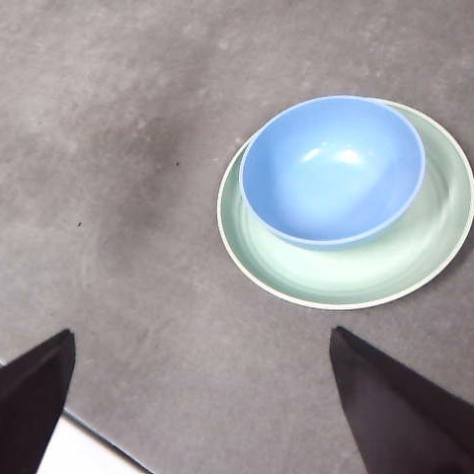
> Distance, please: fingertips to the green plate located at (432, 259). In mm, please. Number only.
263
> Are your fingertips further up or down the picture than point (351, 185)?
down
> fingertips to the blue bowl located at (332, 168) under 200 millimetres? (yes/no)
no
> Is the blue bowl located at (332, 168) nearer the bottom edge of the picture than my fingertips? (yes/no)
no
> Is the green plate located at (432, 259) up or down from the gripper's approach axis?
down
